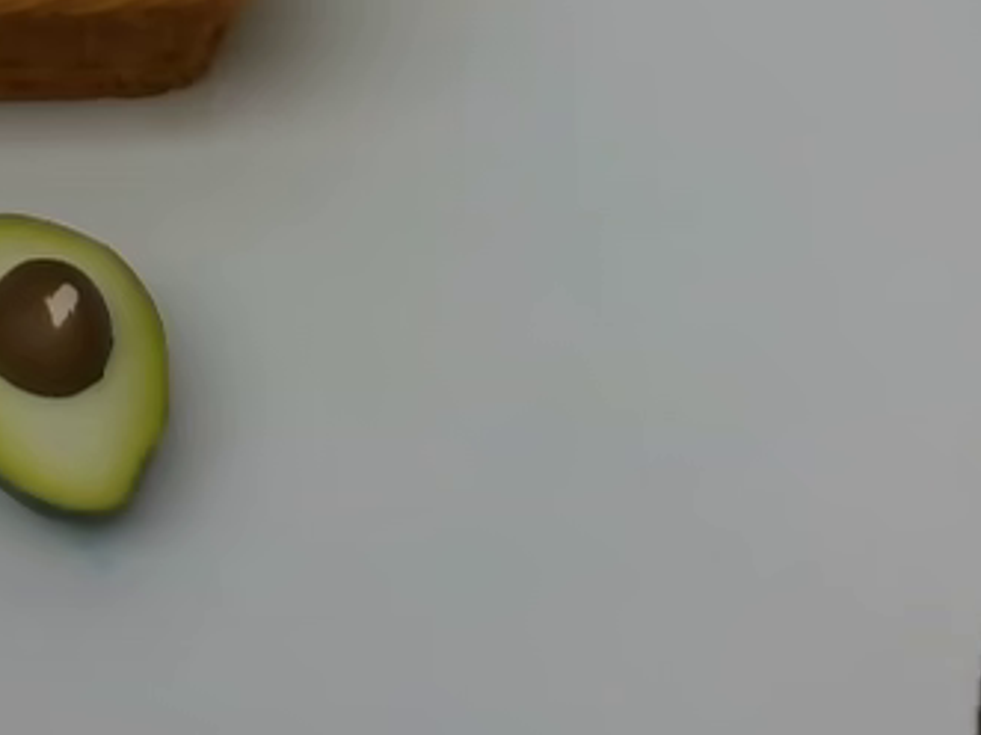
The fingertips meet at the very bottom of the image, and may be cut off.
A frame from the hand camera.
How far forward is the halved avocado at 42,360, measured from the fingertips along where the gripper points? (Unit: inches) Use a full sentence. Counting only the direction the gripper points, the halved avocado at 42,360 is ahead of the jaw tips by 12 inches.
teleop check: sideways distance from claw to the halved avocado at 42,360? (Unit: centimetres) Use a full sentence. The horizontal offset in the image from the tool tip to the halved avocado at 42,360 is 5 centimetres to the left.
